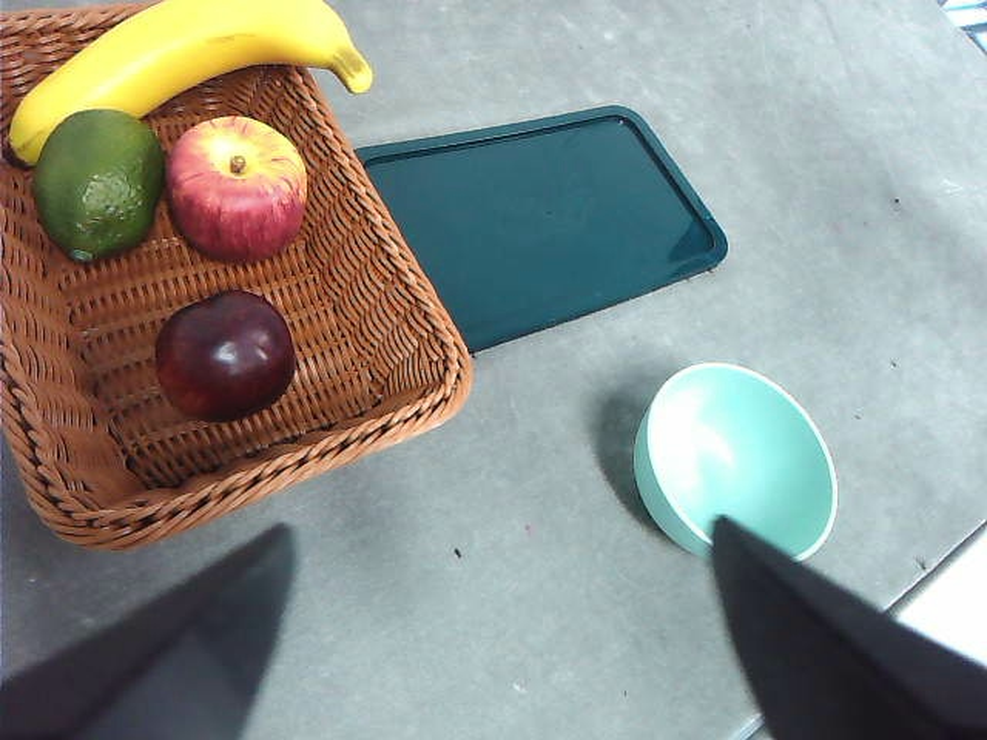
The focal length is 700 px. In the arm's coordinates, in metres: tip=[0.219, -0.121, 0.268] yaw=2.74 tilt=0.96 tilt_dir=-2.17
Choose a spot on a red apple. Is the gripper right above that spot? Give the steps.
Red apple: pixel (236, 185)
Where the gripper would land: (364, 719)
Offset right in the picture ~ -0.094 m
Offset up in the picture ~ 0.223 m
Picture right, in the arm's axes = (cos(yaw), sin(yaw)) = (cos(2.74), sin(2.74)) = (-0.920, 0.391)
Picture up, in the arm's axes = (-sin(yaw), cos(yaw)) = (-0.391, -0.920)
Move = offset right * picture right + offset up * picture up = -0.094 * (-0.920, 0.391) + 0.223 * (-0.391, -0.920) = (-0.001, -0.242) m
New position = tip + move = (0.219, -0.121) + (-0.001, -0.242) = (0.218, -0.363) m
Length of the move = sqrt((-0.001)**2 + (-0.242)**2) = 0.242 m
Lined up (within 0.02 m)? 0.242 >= 0.02, so no
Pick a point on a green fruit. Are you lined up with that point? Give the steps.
Green fruit: pixel (97, 184)
Where the gripper would land: (364, 719)
Offset right in the picture ~ -0.156 m
Offset up in the picture ~ 0.217 m
Picture right, in the arm's axes = (cos(yaw), sin(yaw)) = (cos(2.74), sin(2.74)) = (-0.920, 0.391)
Picture up, in the arm's axes = (-sin(yaw), cos(yaw)) = (-0.391, -0.920)
Move = offset right * picture right + offset up * picture up = -0.156 * (-0.920, 0.391) + 0.217 * (-0.391, -0.920) = (0.059, -0.261) m
New position = tip + move = (0.219, -0.121) + (0.059, -0.261) = (0.278, -0.382) m
Length of the move = sqrt(0.059**2 + (-0.261)**2) = 0.268 m
Lined up (within 0.02 m)? 0.268 >= 0.02, so no
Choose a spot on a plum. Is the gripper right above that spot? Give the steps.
Plum: pixel (225, 355)
Where the gripper would land: (364, 719)
Offset right in the picture ~ -0.082 m
Offset up in the picture ~ 0.132 m
Picture right, in the arm's axes = (cos(yaw), sin(yaw)) = (cos(2.74), sin(2.74)) = (-0.920, 0.391)
Picture up, in the arm's axes = (-sin(yaw), cos(yaw)) = (-0.391, -0.920)
Move = offset right * picture right + offset up * picture up = -0.082 * (-0.920, 0.391) + 0.132 * (-0.391, -0.920) = (0.024, -0.154) m
New position = tip + move = (0.219, -0.121) + (0.024, -0.154) = (0.243, -0.275) m
Length of the move = sqrt(0.024**2 + (-0.154)**2) = 0.156 m
Lined up (within 0.02 m)? 0.156 >= 0.02, so no
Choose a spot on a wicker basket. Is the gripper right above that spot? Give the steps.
Wicker basket: pixel (387, 330)
Where the gripper would land: (364, 719)
Offset right in the picture ~ -0.011 m (as if seen from straight overhead; perspective puts the point's pixel right of the landing spot)
Offset up in the picture ~ 0.184 m
Picture right, in the arm's axes = (cos(yaw), sin(yaw)) = (cos(2.74), sin(2.74)) = (-0.920, 0.391)
Picture up, in the arm's axes = (-sin(yaw), cos(yaw)) = (-0.391, -0.920)
Move = offset right * picture right + offset up * picture up = -0.011 * (-0.920, 0.391) + 0.184 * (-0.391, -0.920) = (-0.062, -0.174) m
New position = tip + move = (0.219, -0.121) + (-0.062, -0.174) = (0.157, -0.295) m
Length of the move = sqrt((-0.062)**2 + (-0.174)**2) = 0.185 m
Lined up (within 0.02 m)? 0.185 >= 0.02, so no
